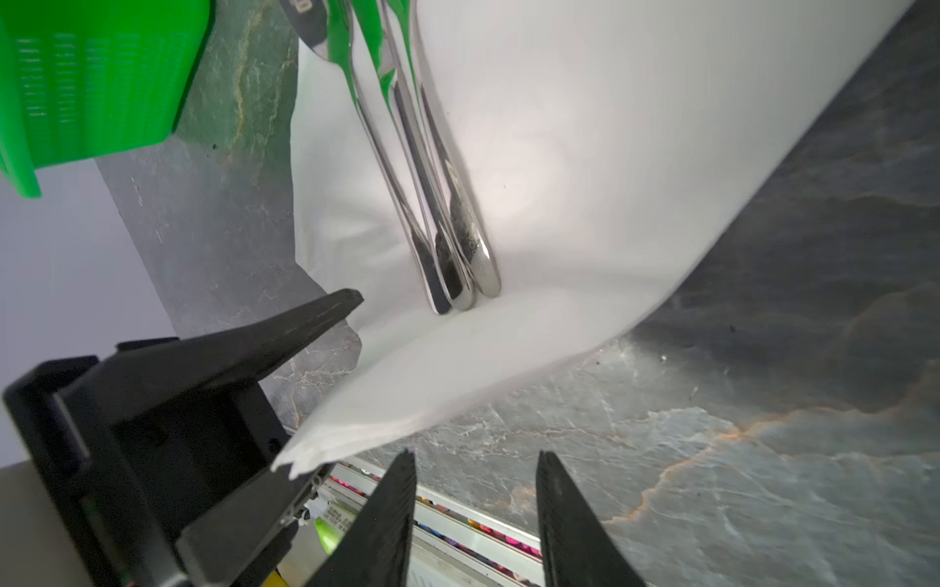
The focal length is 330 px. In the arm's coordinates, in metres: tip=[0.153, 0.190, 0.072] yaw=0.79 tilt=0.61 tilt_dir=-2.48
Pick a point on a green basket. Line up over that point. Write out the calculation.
Green basket: at (96, 59)
Spot straight below the gripper: (553, 360)
Gap right in the image ~ -0.250 m
Gap up in the image ~ 0.119 m
Image right, in the arm's axes = (cos(yaw), sin(yaw)) = (cos(0.79), sin(0.79)) = (0.704, 0.710)
Image up, in the arm's axes = (-sin(yaw), cos(yaw)) = (-0.710, 0.704)
Move = gap right * image right + gap up * image up = -0.250 * (0.704, 0.710) + 0.119 * (-0.710, 0.704) = (-0.260, -0.094) m
Goal = tip + move = (0.153, 0.190) + (-0.260, -0.094) = (-0.107, 0.096) m
Distance to move = sqrt((-0.260)**2 + (-0.094)**2) = 0.276 m
Lined up to begin with (within 0.02 m)? 0.276 >= 0.02, so no
